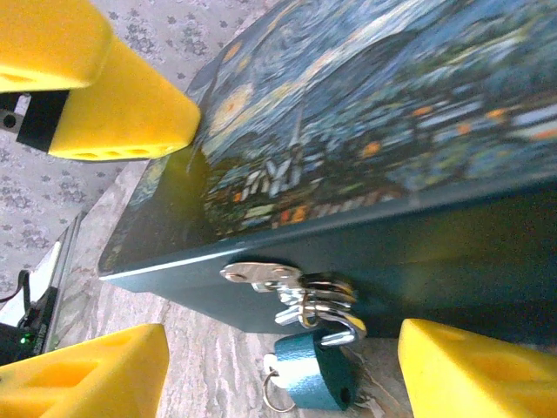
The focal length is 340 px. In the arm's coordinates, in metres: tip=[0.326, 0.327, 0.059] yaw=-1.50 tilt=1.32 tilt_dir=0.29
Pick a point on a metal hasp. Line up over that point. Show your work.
Metal hasp: pixel (322, 300)
Going straight down, the gripper lands at: (329, 362)
Error right in the image ≈ 0.016 m (measured in the arm's xy plane; from this camera angle, the point appears left of the landing spot)
Error up in the image ≈ 0.004 m
Image right, in the arm's axes = (cos(yaw), sin(yaw)) = (cos(-1.50), sin(-1.50)) = (0.071, -0.997)
Image up, in the arm's axes = (-sin(yaw), cos(yaw)) = (0.997, 0.071)
Move = error right × image right + error up × image up = 0.016 × (0.071, -0.997) + 0.004 × (0.997, 0.071) = (0.005, -0.016) m
Goal = tip + move = (0.326, 0.327) + (0.005, -0.016) = (0.331, 0.311) m
Distance to move = √(0.005² + (-0.016)²) = 0.017 m
Lined up already (within 0.02 m)? 0.017 < 0.02, so yes
